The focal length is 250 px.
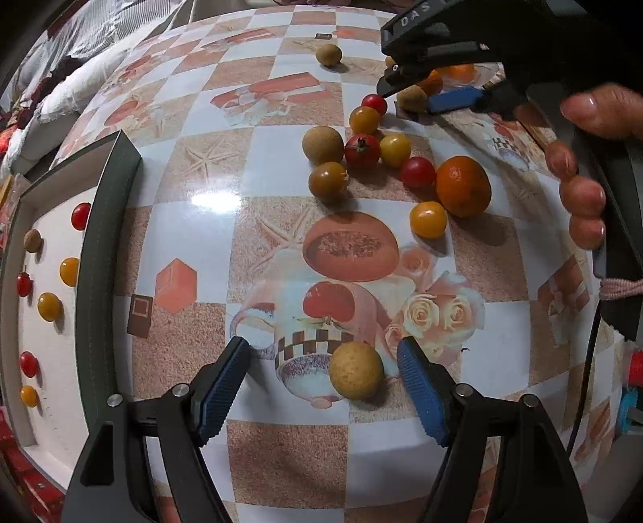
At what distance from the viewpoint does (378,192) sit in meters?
0.14

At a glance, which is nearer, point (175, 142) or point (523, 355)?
point (523, 355)

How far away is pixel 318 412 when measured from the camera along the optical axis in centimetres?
11.5

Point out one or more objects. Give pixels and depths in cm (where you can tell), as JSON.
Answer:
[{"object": "white tray", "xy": [52, 330]}, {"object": "tan longan", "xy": [356, 370], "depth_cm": 10.0}, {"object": "orange", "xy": [463, 186], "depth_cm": 11.8}]

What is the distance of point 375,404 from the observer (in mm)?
117

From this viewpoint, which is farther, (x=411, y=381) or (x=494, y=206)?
(x=494, y=206)

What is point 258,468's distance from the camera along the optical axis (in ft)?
0.34

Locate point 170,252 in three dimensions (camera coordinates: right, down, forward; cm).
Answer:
(-9.3, -1.4, 13.0)

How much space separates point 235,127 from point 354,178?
0.10m

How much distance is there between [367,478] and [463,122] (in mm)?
284

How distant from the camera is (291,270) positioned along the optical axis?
131mm

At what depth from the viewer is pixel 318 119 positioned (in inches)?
6.23

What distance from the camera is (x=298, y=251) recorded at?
0.439 feet

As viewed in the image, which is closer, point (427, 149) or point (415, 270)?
point (415, 270)

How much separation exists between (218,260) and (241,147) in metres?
0.08

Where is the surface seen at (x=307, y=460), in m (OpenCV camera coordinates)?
(-0.009, 0.101, 0.107)

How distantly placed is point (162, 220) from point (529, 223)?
27.5 centimetres

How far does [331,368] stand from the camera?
10.6 centimetres
